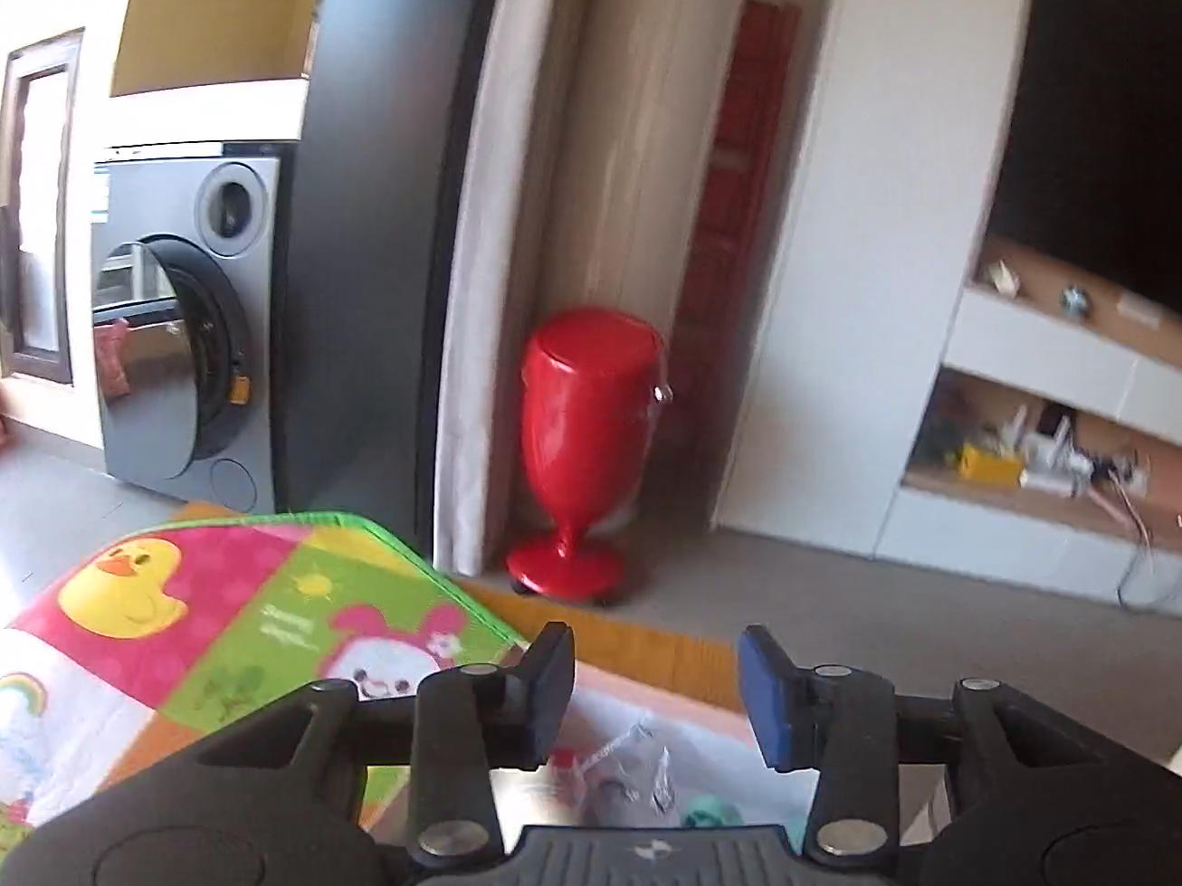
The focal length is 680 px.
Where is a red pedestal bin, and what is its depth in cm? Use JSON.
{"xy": [585, 430], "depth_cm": 117.6}
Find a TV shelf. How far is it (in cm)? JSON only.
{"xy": [1122, 376], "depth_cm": 151.3}
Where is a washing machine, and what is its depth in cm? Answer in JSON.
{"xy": [181, 338], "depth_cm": 106.7}
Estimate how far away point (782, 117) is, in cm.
156.7
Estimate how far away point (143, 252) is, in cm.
102.5
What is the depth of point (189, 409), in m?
1.142
